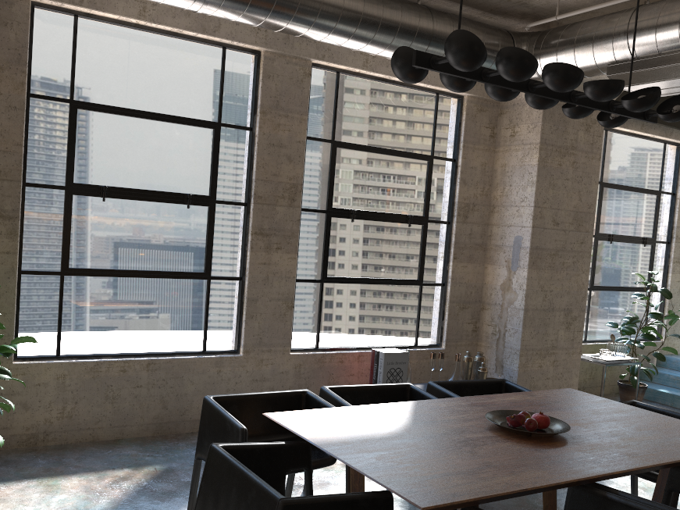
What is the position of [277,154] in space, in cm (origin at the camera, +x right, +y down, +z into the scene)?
(-53, -85, 583)

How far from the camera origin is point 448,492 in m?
2.68

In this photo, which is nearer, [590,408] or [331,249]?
[590,408]

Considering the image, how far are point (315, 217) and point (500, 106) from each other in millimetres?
2408

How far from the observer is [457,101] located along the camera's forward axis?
6951 mm

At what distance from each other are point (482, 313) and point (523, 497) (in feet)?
8.75

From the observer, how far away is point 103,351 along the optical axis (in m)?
5.22

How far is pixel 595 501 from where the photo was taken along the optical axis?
2988mm

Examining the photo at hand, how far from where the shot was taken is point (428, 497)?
8.57 feet

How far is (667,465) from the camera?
131 inches

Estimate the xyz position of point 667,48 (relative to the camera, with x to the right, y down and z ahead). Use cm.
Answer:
(239, -151, 519)

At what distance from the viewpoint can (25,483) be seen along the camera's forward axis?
4.26m

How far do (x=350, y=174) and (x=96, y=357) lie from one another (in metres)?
2.71

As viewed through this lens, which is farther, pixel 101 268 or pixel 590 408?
pixel 101 268

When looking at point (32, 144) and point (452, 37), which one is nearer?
point (452, 37)

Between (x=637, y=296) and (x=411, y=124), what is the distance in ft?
11.4

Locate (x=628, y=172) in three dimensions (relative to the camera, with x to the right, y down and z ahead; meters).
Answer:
(3.47, -0.98, 8.49)

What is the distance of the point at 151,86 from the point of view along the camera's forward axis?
208 inches

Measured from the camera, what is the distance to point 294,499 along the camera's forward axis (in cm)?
254

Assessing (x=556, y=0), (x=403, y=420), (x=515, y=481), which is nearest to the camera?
(x=515, y=481)

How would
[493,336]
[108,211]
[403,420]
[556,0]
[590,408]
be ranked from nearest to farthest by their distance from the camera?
[403,420] → [590,408] → [108,211] → [556,0] → [493,336]

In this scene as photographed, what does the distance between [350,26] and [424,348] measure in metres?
3.20

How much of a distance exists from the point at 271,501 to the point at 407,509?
2.07 m
